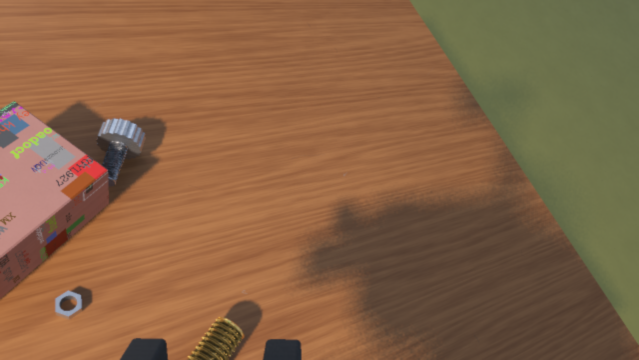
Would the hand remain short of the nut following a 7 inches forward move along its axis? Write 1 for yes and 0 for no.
0
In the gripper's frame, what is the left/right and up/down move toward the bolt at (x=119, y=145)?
4.0 inches left / 0.7 inches up
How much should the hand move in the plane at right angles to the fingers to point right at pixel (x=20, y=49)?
7.5 inches left / 3.1 inches up
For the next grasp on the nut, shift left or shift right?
Left
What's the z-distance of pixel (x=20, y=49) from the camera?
Around 13.8 inches
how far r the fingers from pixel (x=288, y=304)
Around 7.4 inches
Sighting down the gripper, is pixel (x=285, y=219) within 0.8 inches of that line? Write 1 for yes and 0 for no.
0
